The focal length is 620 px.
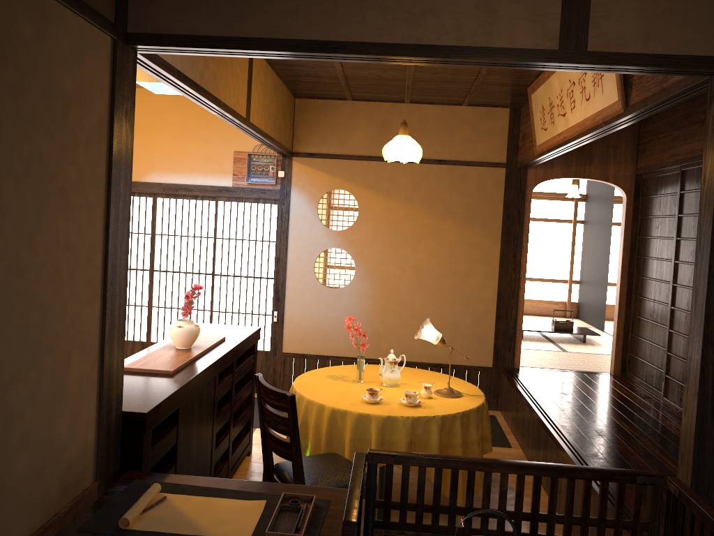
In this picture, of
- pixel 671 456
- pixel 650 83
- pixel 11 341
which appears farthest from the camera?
pixel 671 456

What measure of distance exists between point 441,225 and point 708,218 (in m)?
3.93

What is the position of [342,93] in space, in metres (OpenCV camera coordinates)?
(-0.14, -1.51, 5.97)

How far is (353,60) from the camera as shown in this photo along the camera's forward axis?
242cm

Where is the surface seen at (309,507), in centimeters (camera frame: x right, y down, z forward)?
(-17, 92, 220)

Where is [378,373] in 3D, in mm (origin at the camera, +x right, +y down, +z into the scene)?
(159, 924, 4625)

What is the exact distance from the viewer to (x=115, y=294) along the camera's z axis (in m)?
2.43

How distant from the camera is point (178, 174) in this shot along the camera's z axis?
20.9 feet

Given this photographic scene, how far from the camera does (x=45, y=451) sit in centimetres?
202

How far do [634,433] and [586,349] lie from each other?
3.27m

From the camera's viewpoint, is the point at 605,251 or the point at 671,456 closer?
the point at 671,456

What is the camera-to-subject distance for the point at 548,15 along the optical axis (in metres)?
2.30

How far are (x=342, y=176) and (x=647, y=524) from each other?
4494 mm

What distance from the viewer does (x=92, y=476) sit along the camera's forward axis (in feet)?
7.76

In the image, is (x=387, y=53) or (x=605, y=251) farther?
(x=605, y=251)

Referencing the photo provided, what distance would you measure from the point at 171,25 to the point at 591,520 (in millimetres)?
2473

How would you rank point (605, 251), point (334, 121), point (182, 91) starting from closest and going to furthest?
point (182, 91)
point (334, 121)
point (605, 251)

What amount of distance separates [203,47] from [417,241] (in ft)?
13.4

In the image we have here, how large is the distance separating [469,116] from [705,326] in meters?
4.18

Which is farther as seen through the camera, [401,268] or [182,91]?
[401,268]

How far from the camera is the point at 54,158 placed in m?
1.97

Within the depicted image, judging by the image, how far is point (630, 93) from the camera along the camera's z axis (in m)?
3.20

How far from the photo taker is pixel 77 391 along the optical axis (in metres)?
2.21
